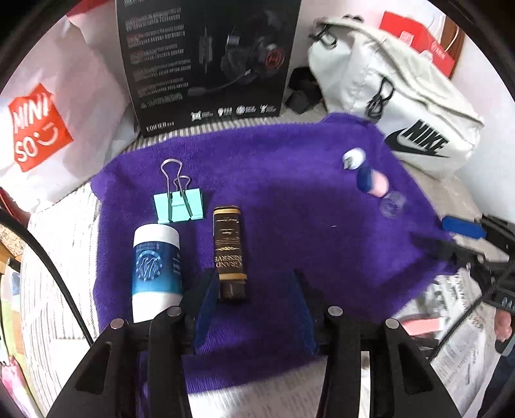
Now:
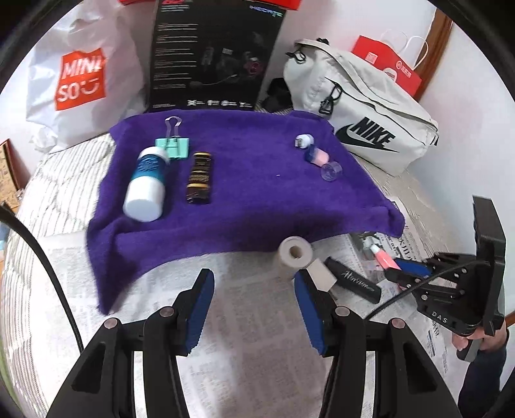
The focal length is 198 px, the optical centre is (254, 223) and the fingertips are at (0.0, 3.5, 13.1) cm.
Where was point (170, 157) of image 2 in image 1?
[179, 222]
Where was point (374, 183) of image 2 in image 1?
[438, 215]
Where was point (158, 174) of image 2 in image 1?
[166, 280]
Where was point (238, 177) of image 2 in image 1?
[282, 243]
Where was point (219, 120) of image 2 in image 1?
[237, 144]
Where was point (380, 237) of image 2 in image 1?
[440, 281]
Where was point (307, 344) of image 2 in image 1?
out of view
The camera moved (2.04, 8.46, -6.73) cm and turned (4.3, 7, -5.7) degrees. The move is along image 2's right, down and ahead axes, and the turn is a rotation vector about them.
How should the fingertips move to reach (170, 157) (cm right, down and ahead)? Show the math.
Same point in image 1: (179, 222)
Lens distortion: too large to triangulate
Estimated depth ≈ 22.1 cm
Right of the camera ≈ -10.5 cm
Down from the camera ≈ -8.2 cm
From the fingertips = (right, down, depth) − fingertips = (-10.5, -8.2, 22.1) − (0.0, 3.5, 13.1) = (-10.5, -11.7, 9.0) cm
Between the fingers? no
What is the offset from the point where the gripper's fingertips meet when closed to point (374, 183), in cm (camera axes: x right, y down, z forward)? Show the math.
Same point in image 1: (438, 215)
Lens distortion: too large to triangulate
Estimated depth ≈ 24.7 cm
Right of the camera ≈ 17.5 cm
Down from the camera ≈ -5.8 cm
From the fingertips = (right, down, depth) − fingertips = (17.5, -5.8, 24.7) − (0.0, 3.5, 13.1) = (17.5, -9.3, 11.6) cm
Between the fingers? no
